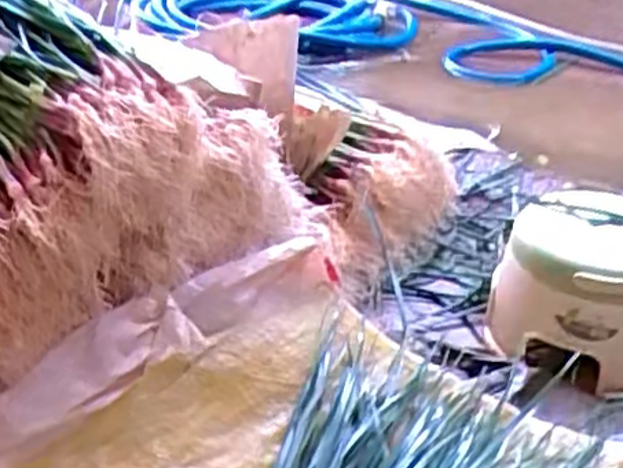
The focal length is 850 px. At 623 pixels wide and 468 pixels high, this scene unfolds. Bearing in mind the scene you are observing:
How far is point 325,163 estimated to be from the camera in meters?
1.410

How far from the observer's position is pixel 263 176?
3.814 ft

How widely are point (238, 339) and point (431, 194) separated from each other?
582mm

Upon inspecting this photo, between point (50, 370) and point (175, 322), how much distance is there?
15.3cm

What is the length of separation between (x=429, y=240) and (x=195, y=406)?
668 mm

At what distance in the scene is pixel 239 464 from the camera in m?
0.932

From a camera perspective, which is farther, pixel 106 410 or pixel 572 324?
pixel 572 324

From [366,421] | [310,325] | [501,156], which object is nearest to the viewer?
[366,421]

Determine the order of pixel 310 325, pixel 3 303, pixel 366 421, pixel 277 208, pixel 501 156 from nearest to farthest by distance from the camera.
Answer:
pixel 3 303 < pixel 366 421 < pixel 310 325 < pixel 277 208 < pixel 501 156

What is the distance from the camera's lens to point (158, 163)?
0.917 metres

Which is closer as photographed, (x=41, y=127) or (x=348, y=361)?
(x=41, y=127)

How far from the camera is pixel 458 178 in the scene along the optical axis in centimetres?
165.6

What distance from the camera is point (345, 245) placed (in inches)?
52.18

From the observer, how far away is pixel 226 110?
3.749 ft

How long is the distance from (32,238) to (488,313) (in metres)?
0.743

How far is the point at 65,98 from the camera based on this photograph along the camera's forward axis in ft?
2.959

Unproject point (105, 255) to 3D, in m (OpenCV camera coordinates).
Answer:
(-0.220, 0.023, 0.902)

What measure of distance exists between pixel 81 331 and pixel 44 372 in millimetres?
65

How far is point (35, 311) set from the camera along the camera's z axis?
34.73 inches

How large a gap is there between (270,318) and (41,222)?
35.3 centimetres

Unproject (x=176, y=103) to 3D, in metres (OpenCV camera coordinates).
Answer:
(-0.149, -0.144, 0.940)

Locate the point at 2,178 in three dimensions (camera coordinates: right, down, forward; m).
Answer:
(-0.316, -0.057, 0.863)

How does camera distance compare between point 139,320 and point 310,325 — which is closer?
point 139,320
